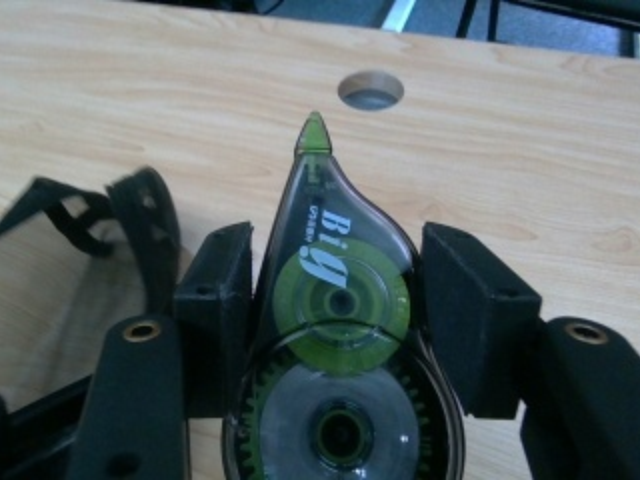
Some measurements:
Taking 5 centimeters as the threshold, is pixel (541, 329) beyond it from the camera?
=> Yes
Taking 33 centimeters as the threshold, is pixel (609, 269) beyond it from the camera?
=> No
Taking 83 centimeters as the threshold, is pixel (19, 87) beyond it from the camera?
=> No
